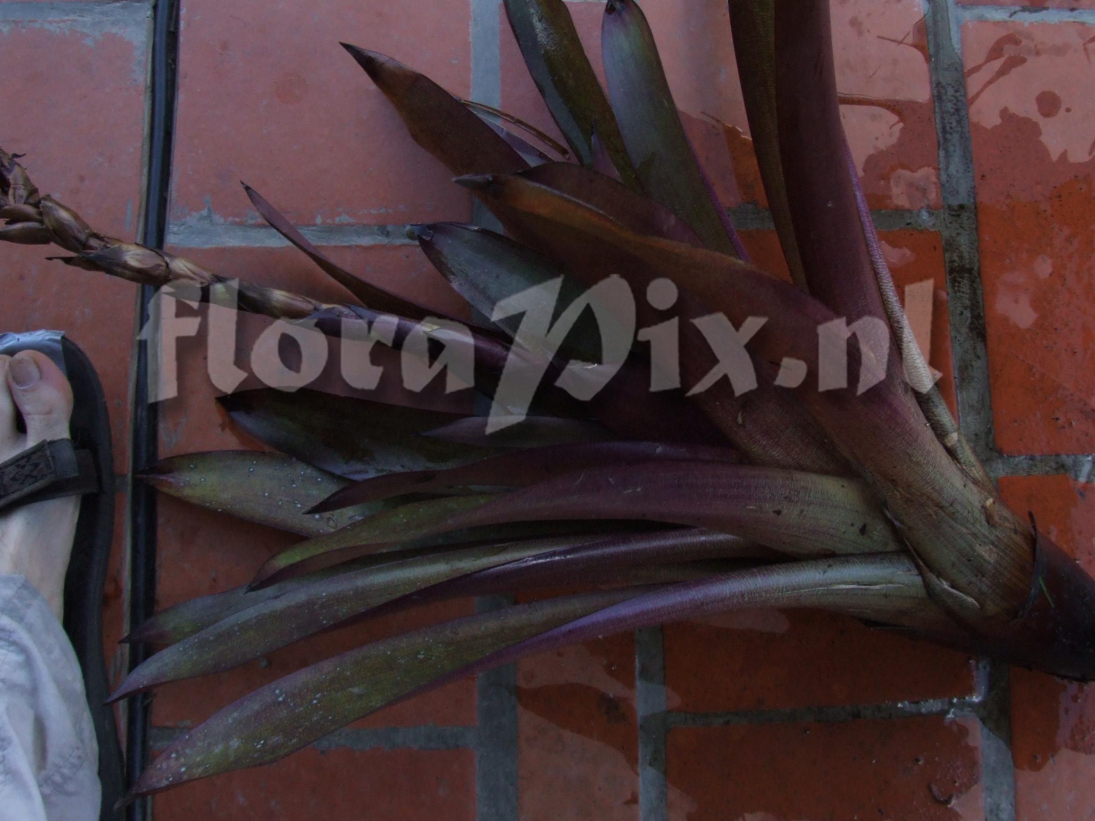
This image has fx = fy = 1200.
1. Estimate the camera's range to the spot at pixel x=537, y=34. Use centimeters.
~70.7 centimeters
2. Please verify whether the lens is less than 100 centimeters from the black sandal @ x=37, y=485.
Yes
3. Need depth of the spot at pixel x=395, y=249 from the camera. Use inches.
~29.8 inches
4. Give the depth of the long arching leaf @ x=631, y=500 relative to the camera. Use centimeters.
~57.4 centimeters
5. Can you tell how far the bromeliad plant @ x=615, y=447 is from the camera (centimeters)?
~61.7 centimeters
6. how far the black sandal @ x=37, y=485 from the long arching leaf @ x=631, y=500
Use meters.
~0.374 meters
